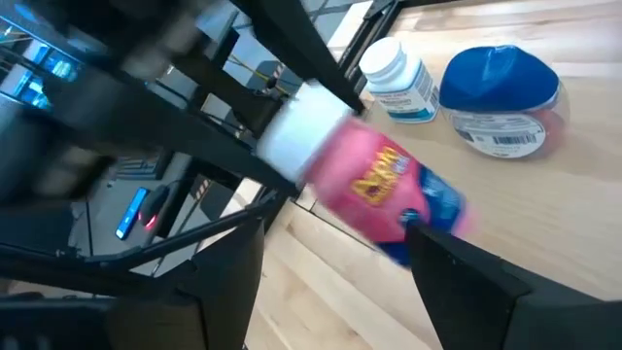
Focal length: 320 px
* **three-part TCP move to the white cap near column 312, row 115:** Left by 0.3 in; up by 1.5 in; forward by 0.5 in
